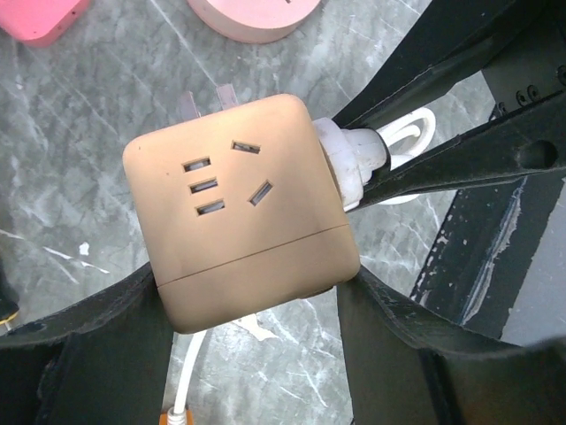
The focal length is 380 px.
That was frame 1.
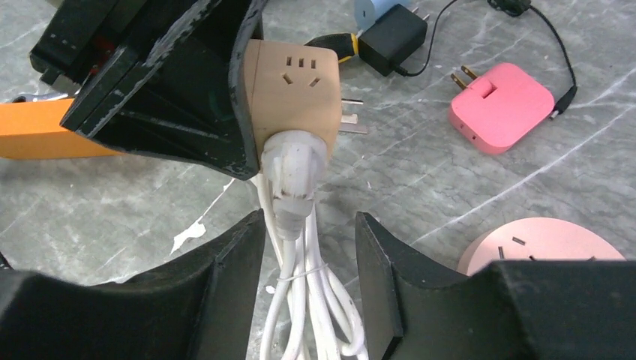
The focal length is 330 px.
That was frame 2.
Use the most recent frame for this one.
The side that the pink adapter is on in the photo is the right.
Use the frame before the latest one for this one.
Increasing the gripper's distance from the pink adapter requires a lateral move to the right.
